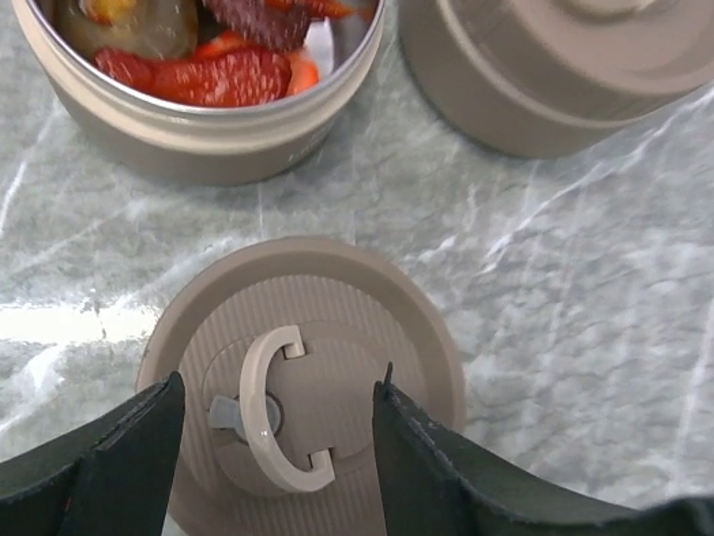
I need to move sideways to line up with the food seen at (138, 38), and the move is 0.048 m to the left.
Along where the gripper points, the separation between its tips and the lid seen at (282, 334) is 0.030 m.
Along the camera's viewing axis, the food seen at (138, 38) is 0.172 m out.
